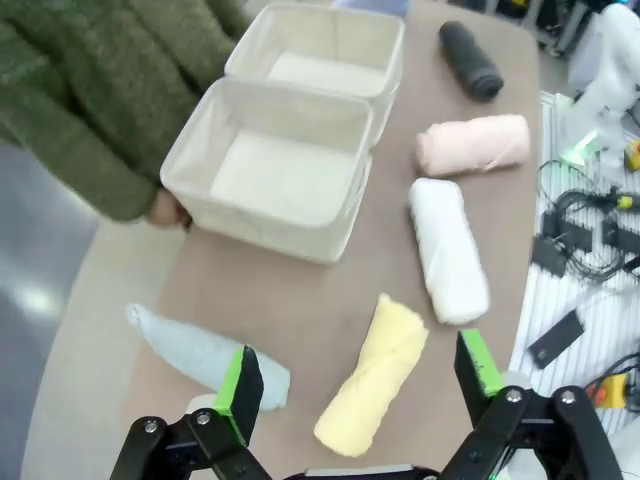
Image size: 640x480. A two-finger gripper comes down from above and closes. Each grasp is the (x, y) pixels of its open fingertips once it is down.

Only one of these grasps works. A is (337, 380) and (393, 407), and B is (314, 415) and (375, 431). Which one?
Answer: A

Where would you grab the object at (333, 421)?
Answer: [[350, 361], [398, 396]]

